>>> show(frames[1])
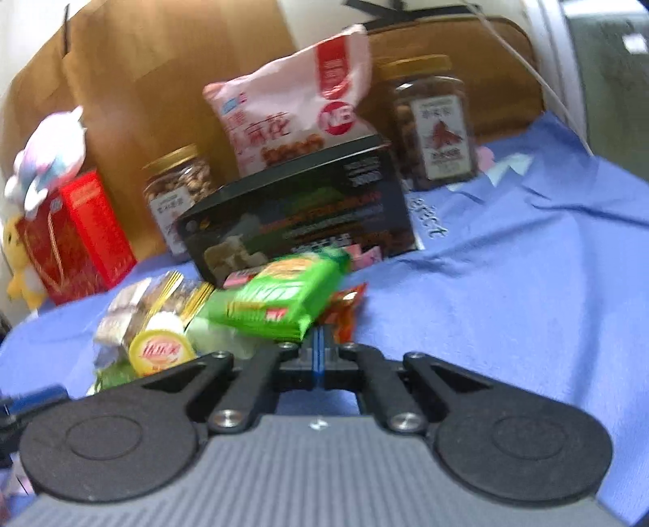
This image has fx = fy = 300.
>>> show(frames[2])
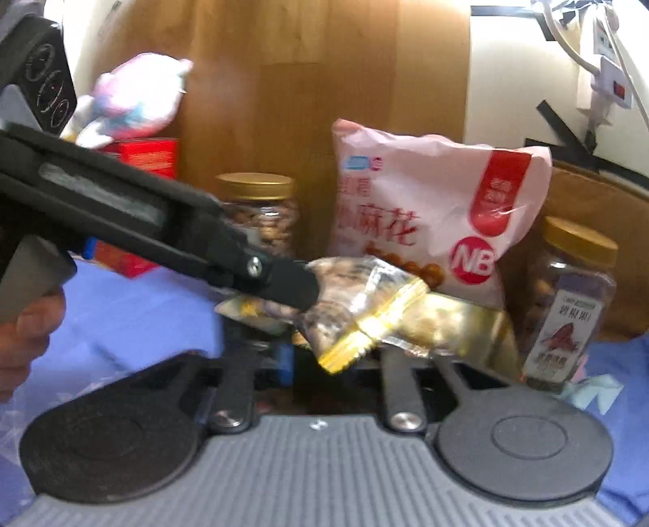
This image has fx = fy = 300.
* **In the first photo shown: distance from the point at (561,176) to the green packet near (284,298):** 0.314m.
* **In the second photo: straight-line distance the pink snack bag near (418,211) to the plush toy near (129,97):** 0.376m.
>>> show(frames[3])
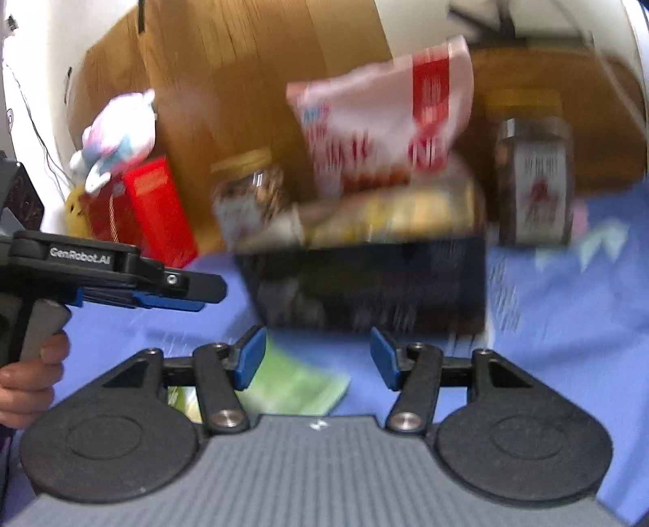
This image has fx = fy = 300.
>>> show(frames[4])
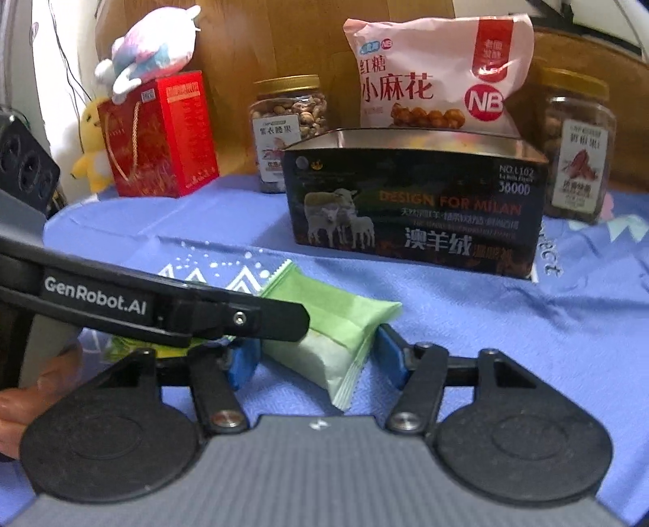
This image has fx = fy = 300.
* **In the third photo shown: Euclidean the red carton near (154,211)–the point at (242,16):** 0.337m.
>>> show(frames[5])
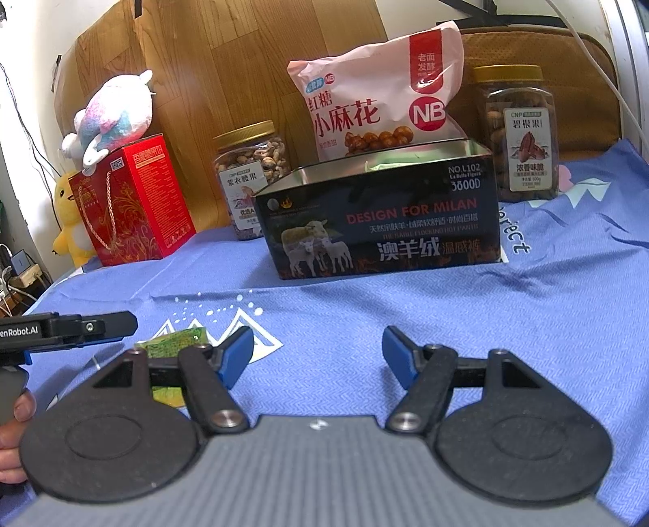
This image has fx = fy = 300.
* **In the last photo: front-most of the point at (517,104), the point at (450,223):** The point at (450,223).
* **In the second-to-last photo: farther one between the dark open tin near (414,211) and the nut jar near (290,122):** The nut jar.
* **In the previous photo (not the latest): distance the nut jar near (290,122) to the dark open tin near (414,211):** 0.215m.
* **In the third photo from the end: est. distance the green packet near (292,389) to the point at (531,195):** 0.279m.
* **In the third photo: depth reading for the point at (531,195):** 0.240m.
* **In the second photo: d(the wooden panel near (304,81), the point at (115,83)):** 0.258m.
